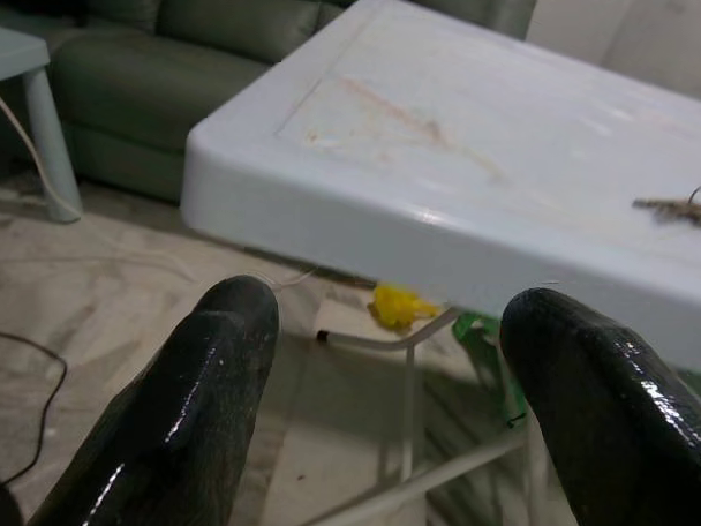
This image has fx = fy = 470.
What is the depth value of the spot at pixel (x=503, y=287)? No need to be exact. 0.22 m
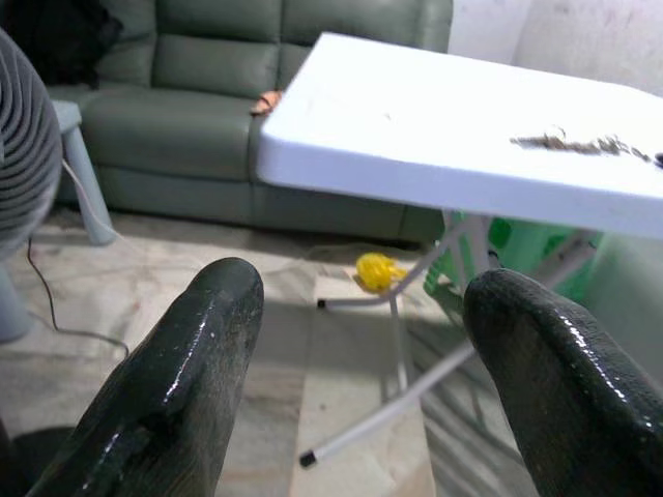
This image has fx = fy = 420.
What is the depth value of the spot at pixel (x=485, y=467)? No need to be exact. 0.93 m
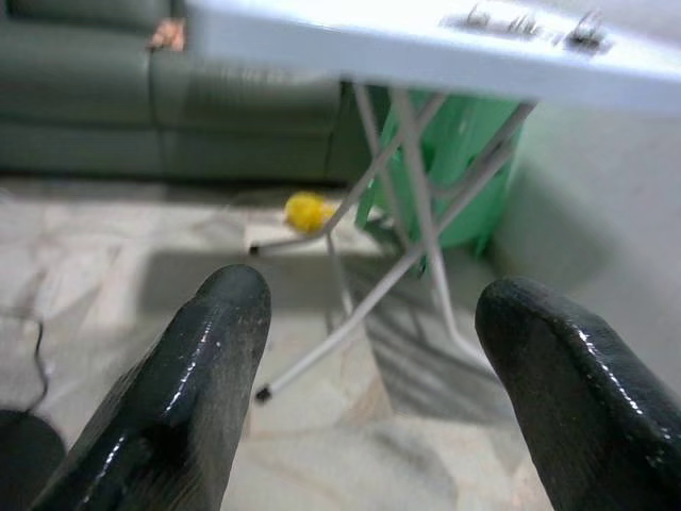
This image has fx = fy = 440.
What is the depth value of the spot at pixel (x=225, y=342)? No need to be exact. 0.07 m
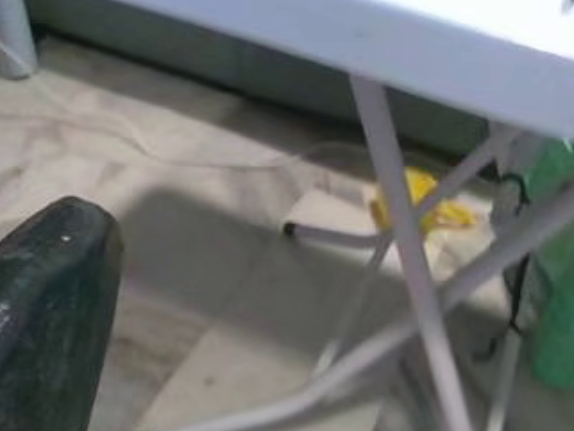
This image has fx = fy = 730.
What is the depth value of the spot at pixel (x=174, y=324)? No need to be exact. 1.14 m
